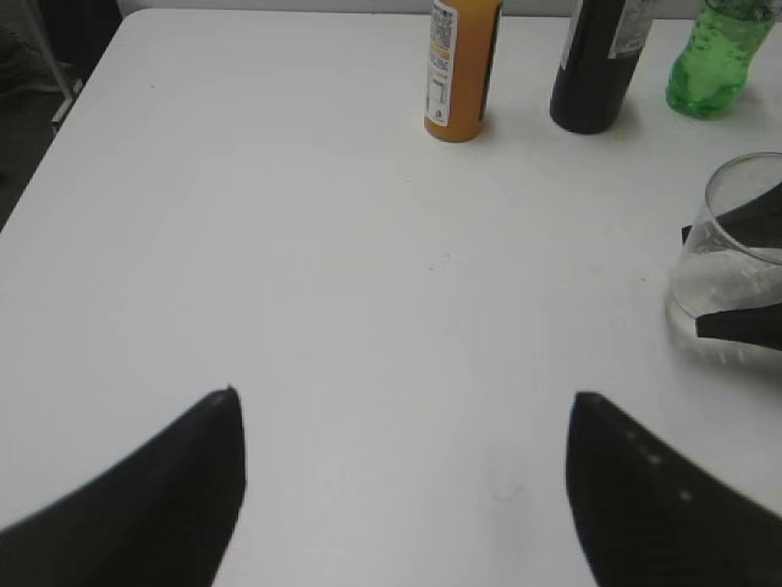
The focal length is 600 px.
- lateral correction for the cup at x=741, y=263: Right.
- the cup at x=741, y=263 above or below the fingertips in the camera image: Above.
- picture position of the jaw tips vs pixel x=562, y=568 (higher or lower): Higher.
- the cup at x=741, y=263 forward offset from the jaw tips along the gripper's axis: 0.19 m.
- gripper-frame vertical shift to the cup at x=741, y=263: Down by 0.03 m.
